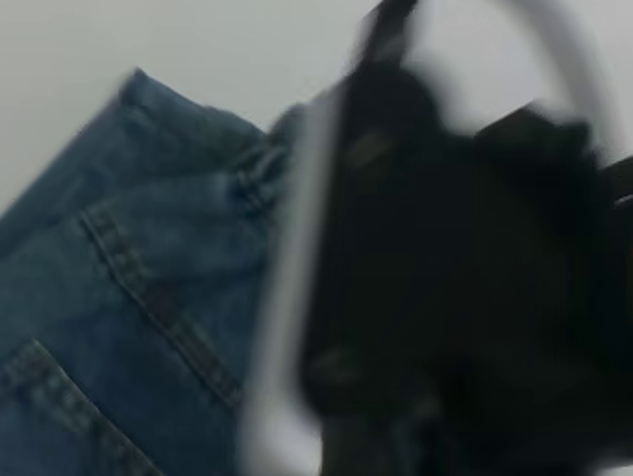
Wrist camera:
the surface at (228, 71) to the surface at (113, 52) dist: 49 millimetres.
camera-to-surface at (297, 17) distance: 501 millimetres.
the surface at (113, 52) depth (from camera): 466 millimetres.
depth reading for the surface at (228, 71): 477 millimetres.
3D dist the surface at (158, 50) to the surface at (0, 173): 89 millimetres.
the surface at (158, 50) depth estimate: 472 millimetres.
